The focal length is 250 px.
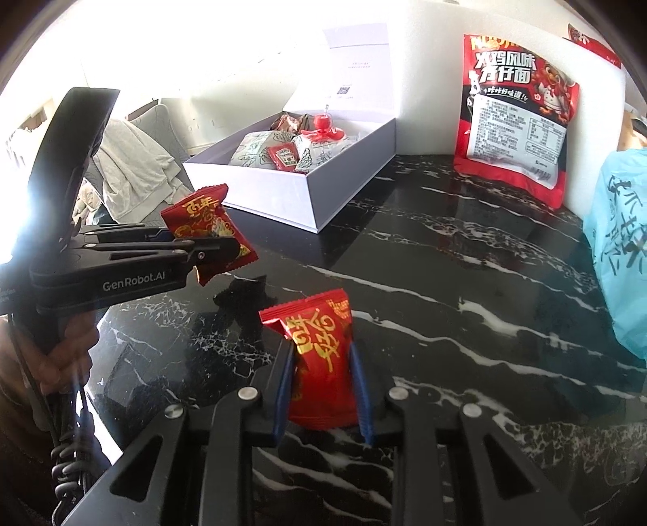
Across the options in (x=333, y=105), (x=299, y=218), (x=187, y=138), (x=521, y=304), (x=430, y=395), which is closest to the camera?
(x=430, y=395)

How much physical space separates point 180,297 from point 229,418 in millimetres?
172

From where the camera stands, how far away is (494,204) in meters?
0.22

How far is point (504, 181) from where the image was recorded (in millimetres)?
238

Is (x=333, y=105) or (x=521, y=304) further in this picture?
(x=333, y=105)

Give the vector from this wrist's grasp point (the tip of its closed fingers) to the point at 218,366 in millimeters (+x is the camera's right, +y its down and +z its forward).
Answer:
(-72, 24, 26)

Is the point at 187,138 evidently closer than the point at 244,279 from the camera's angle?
No

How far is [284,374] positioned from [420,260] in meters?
0.14

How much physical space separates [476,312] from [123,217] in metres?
0.88

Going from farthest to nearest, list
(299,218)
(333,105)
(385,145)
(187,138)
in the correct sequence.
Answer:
1. (187,138)
2. (333,105)
3. (385,145)
4. (299,218)

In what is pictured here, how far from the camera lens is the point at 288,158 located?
0.28 m

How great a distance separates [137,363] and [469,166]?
430 mm

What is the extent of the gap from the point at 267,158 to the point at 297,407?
29.2cm

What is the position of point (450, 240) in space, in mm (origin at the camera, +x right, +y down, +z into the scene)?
(115, -36, 197)

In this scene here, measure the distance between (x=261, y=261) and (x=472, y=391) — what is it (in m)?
0.19

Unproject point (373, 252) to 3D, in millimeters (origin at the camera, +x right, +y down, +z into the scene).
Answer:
(43, -23, 200)

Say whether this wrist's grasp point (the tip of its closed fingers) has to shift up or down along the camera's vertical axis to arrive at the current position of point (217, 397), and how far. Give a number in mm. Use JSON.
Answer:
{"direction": "down", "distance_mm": 41}

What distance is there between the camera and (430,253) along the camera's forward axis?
7.52 inches

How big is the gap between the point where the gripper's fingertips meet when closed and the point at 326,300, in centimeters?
2.8

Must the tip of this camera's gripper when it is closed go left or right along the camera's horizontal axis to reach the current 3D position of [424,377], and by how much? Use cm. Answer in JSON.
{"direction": "right", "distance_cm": 6.1}

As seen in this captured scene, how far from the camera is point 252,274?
8.06 inches

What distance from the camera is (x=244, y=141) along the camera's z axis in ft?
1.03

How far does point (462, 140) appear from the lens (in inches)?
9.76

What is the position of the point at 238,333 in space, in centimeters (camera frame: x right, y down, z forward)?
(-6.0, 3.8, 17.1)

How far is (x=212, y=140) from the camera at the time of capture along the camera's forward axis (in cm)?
83.1

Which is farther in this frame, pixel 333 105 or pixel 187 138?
pixel 187 138

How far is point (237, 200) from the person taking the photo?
0.26 meters
